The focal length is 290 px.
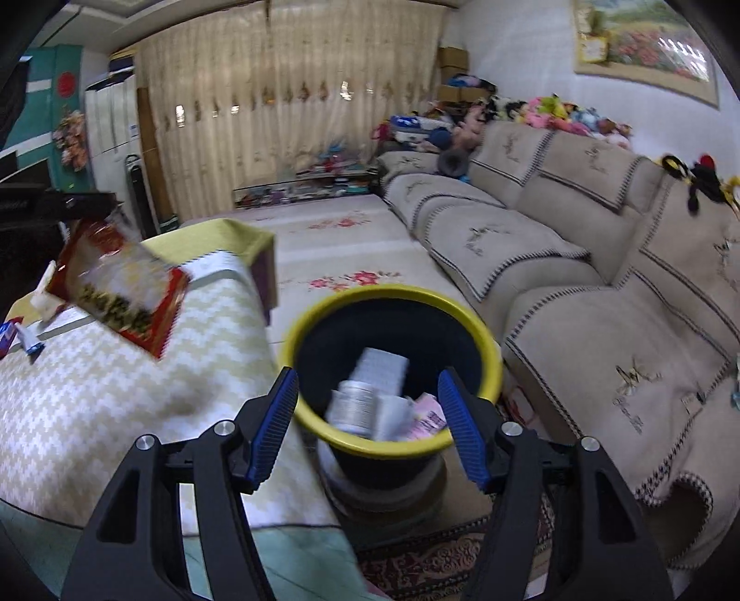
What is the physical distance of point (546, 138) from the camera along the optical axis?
1.180 m

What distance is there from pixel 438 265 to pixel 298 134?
2.019 m

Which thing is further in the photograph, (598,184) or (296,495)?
(598,184)

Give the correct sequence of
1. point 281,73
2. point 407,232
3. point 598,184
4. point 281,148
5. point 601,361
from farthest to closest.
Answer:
1. point 281,148
2. point 281,73
3. point 407,232
4. point 598,184
5. point 601,361

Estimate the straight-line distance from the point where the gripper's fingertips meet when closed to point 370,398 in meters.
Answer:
0.213

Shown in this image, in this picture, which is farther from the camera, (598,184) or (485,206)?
(485,206)

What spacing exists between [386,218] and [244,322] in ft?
5.745

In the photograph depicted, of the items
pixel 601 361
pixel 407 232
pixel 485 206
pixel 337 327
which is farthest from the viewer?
pixel 407 232

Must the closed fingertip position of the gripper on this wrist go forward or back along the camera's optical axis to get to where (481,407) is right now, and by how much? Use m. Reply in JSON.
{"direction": "back", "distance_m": 0.042}

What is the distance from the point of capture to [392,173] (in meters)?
1.886

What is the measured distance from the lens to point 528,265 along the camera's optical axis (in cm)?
82.3

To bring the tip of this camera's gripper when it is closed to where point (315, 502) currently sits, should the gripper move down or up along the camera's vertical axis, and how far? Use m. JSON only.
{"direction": "down", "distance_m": 0.101}

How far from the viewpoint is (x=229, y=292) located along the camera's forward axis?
292mm

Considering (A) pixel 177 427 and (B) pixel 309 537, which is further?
(A) pixel 177 427

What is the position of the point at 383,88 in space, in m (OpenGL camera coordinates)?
(0.149, 2.024, -2.137)

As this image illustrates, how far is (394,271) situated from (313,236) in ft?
2.007

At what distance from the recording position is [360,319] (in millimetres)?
380

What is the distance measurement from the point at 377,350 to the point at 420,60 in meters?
2.914

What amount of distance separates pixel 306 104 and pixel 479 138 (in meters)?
1.599

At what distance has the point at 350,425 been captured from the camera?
30.4cm

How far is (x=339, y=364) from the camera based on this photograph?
391mm

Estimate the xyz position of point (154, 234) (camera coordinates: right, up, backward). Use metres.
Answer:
(-1.879, 0.605, -1.940)

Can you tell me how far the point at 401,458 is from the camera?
0.202 meters

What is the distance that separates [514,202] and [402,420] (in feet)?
5.037

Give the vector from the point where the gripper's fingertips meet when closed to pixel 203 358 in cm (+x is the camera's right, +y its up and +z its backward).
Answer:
(-14.6, -1.2, -8.9)

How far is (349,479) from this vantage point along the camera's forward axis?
15.29 inches

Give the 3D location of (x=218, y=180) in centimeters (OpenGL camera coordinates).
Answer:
(-146.8, 120.6, -233.5)
